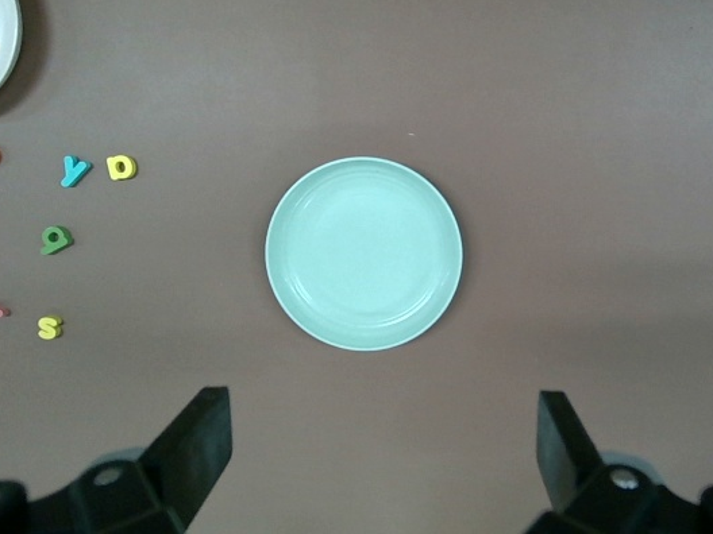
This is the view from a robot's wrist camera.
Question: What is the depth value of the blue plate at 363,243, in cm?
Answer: 54 centimetres from the camera.

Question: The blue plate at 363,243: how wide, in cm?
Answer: roughly 20 centimetres

